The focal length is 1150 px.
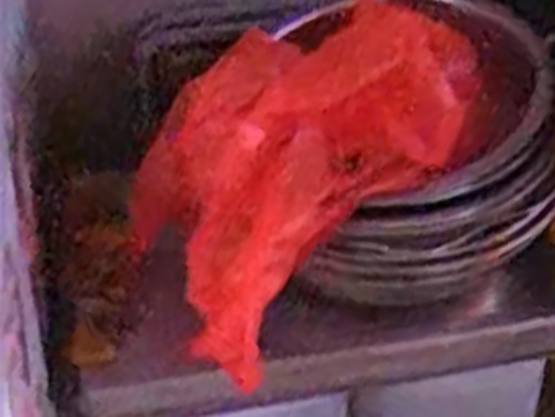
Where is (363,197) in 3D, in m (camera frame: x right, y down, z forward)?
(0.084, -0.010, 1.116)

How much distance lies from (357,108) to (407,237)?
13.8cm

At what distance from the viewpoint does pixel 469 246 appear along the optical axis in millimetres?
1153

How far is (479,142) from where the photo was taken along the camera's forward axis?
3.728 feet

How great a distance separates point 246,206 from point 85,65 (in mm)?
367

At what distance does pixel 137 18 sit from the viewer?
4.876 feet

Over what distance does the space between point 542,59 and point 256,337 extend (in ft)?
1.56

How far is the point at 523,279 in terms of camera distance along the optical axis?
5.041 feet

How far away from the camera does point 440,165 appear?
3.766 feet

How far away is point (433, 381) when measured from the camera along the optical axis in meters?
1.28

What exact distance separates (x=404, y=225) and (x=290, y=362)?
19.7 centimetres

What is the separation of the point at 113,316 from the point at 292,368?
0.20 m

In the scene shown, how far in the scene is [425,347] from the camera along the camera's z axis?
4.011ft

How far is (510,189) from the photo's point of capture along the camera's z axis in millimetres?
1125

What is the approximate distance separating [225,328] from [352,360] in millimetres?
138

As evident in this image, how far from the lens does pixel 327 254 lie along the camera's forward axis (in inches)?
45.92

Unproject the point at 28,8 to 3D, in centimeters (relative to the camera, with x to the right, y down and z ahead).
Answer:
(-31.0, -25.0, 147.1)

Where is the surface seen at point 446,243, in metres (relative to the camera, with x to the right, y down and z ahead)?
(0.170, 0.035, 1.144)
